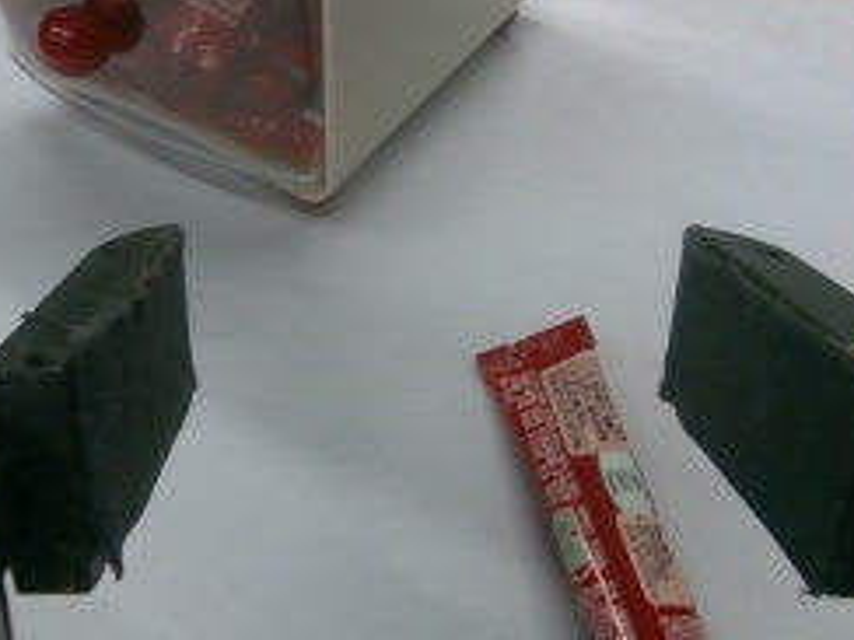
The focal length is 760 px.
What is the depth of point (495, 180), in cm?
23.2
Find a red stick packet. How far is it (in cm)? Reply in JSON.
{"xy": [544, 372], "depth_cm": 16.9}
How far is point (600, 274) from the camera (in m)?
0.204
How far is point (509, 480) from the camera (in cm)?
16.1
